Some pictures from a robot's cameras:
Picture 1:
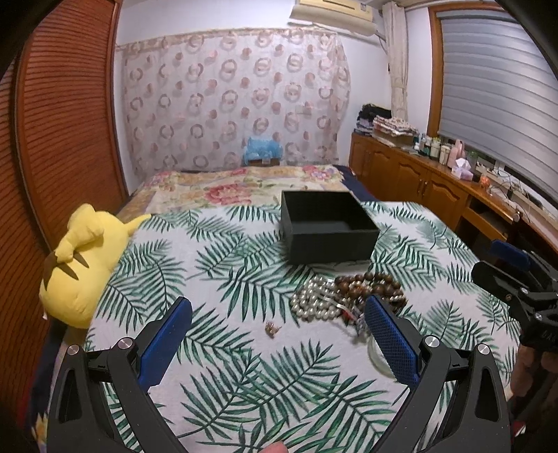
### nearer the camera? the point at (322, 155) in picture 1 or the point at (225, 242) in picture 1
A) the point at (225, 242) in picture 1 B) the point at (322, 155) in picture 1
A

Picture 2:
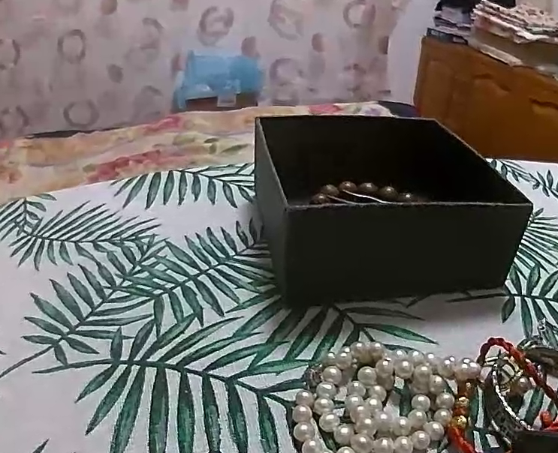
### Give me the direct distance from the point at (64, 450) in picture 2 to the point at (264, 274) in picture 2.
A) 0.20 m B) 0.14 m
B

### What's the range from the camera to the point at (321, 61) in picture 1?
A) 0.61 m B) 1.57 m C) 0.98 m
B

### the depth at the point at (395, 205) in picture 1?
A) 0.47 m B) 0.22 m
A

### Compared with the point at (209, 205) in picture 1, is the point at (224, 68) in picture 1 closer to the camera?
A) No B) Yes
A

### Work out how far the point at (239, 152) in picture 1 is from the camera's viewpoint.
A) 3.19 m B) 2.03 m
B

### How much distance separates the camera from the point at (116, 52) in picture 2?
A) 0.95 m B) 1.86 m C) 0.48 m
B

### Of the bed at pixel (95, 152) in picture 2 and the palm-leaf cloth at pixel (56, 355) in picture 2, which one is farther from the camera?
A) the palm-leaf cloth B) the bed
B

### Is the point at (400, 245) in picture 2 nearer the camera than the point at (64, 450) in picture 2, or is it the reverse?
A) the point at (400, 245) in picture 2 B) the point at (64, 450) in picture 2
B

